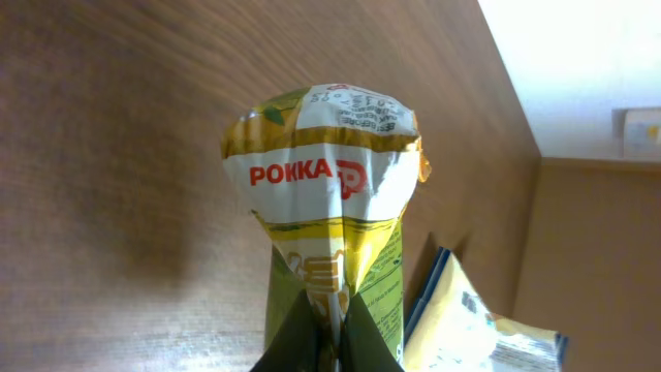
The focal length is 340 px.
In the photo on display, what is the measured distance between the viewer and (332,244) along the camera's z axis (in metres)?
0.073

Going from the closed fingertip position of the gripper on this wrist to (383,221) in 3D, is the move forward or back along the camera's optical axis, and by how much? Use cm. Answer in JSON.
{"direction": "back", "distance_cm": 1.7}

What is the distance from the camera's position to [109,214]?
0.436 feet

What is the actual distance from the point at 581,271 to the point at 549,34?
0.533 meters

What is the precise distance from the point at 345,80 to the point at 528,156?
0.602m

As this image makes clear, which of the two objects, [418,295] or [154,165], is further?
[418,295]

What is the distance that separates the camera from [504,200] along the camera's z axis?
0.581 metres

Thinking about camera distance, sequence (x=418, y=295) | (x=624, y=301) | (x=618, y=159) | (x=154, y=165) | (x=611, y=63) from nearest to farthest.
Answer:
(x=154, y=165)
(x=418, y=295)
(x=611, y=63)
(x=624, y=301)
(x=618, y=159)

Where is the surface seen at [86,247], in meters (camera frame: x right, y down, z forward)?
(-0.093, 0.024, 0.128)

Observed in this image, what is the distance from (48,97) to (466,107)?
1.311ft

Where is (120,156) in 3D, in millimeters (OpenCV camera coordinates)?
(-83, -11, 134)

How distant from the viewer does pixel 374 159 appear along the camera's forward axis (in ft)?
0.244

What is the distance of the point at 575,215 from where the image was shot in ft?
2.390

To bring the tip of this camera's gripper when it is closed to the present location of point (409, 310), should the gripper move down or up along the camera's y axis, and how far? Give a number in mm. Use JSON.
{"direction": "down", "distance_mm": 93}

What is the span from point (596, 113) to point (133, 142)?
680 millimetres

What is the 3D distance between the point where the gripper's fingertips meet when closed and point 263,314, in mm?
117

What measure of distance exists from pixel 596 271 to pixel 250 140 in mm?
859

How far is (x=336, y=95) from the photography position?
7.9 cm

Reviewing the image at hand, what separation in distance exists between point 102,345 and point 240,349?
0.072m

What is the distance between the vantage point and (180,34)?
14.7 centimetres

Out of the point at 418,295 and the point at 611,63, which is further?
the point at 611,63

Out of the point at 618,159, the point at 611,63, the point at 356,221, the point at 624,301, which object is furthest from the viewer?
the point at 618,159

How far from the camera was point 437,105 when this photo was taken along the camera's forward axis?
34.6 cm

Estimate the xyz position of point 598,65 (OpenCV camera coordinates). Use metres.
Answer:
(0.363, -0.160, 0.444)

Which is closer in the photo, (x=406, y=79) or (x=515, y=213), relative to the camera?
(x=406, y=79)

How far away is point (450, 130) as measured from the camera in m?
0.379

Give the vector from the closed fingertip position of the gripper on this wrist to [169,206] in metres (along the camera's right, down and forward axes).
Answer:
(-0.071, -0.025, 0.056)
